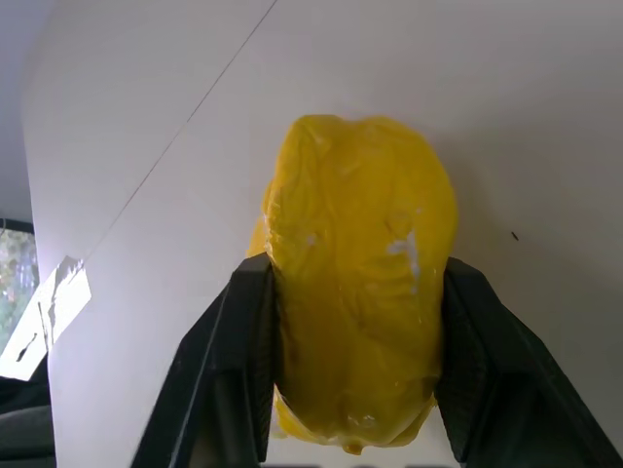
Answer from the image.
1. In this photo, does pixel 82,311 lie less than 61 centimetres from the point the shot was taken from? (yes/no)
Yes
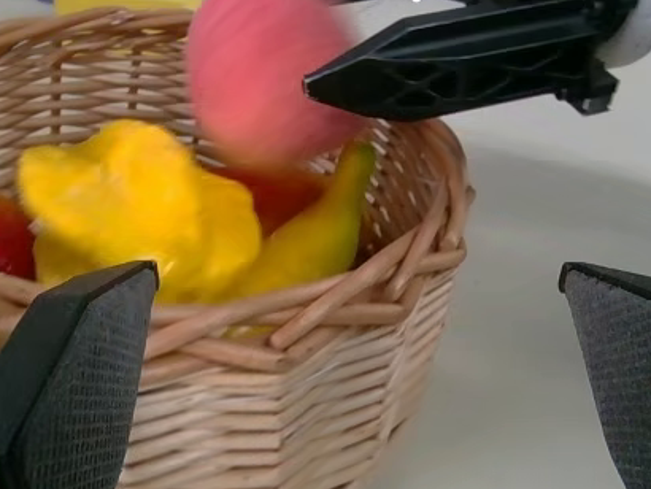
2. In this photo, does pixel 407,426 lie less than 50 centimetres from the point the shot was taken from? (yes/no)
Yes
